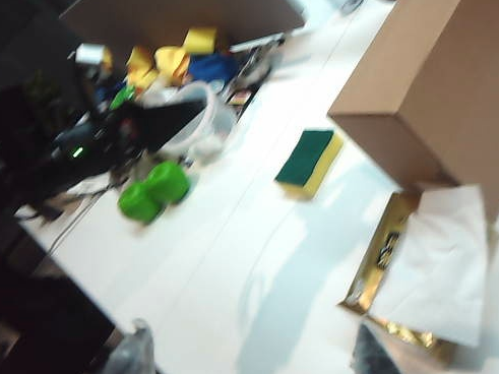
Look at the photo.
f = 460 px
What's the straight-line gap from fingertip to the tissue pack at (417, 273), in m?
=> Approximately 0.327m
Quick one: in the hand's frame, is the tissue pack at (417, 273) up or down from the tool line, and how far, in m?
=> 0.216m down
